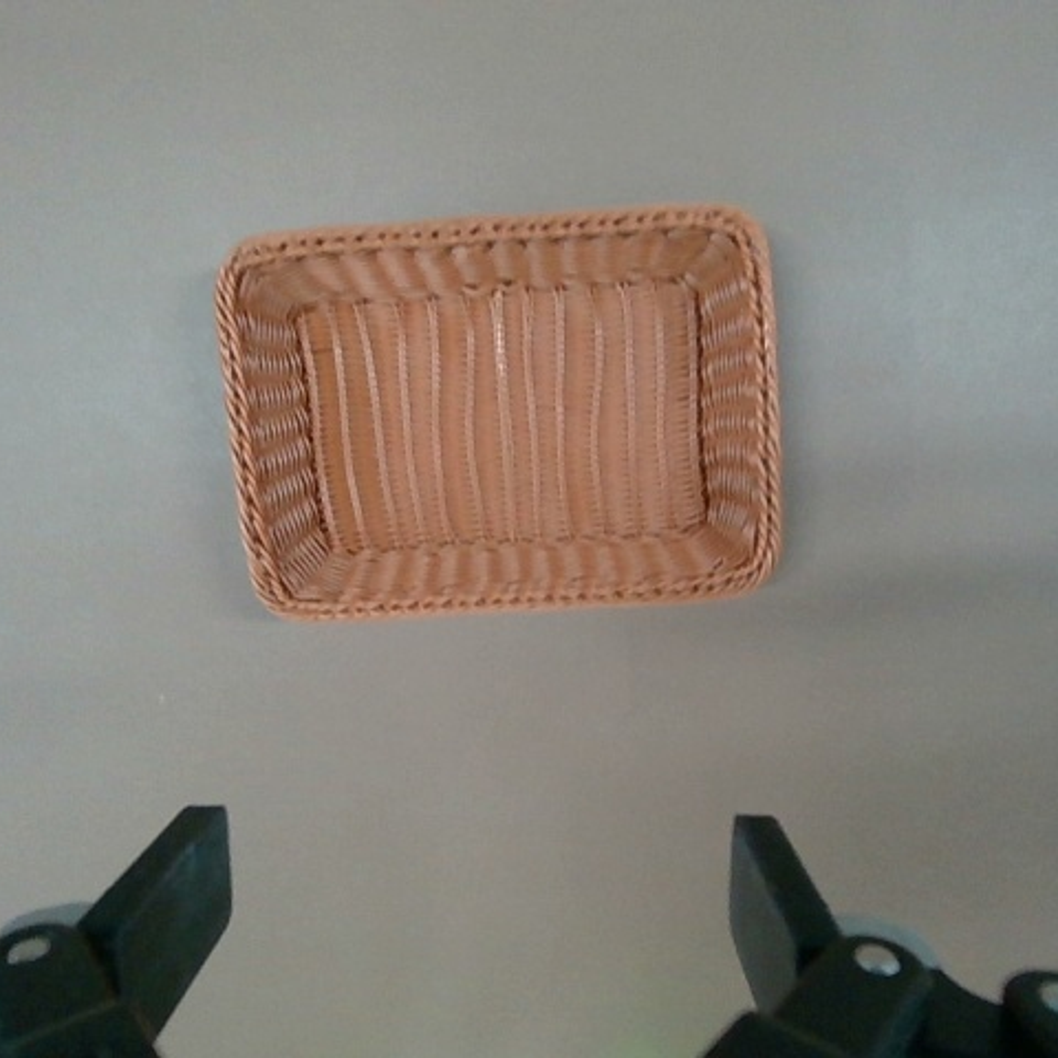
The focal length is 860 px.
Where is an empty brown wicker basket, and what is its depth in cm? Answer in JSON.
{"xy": [497, 225], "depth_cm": 52.3}
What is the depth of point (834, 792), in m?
0.636
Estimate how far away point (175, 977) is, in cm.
12.9
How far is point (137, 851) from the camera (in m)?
0.651
